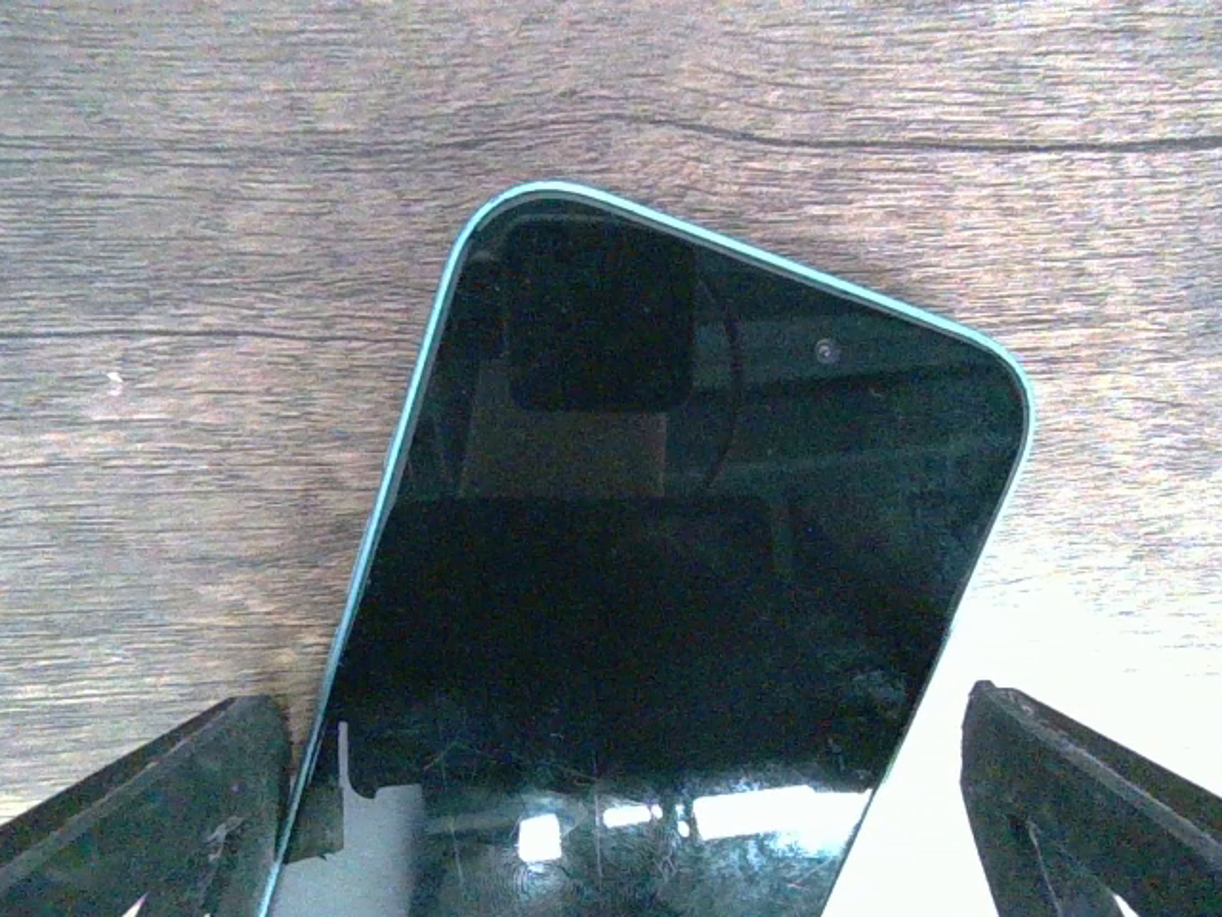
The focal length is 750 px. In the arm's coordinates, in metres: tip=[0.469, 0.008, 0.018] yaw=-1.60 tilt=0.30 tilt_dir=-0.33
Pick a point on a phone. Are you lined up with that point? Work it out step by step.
Phone: pixel (697, 478)
Spot straight below the gripper: (623, 737)
Gap right in the picture ~ 0.009 m
Gap up in the picture ~ 0.033 m
Picture right, in the arm's axes = (cos(yaw), sin(yaw)) = (cos(-1.60), sin(-1.60)) = (-0.029, -1.000)
Picture up, in the arm's axes = (-sin(yaw), cos(yaw)) = (1.000, -0.029)
Move = gap right * picture right + gap up * picture up = 0.009 * (-0.029, -1.000) + 0.033 * (1.000, -0.029) = (0.033, -0.010) m
Target = tip + move = (0.469, 0.008) + (0.033, -0.010) = (0.502, -0.002) m
Length of the move = sqrt(0.033**2 + (-0.010)**2) = 0.034 m
Lined up (within 0.02 m)? 0.034 >= 0.02, so no
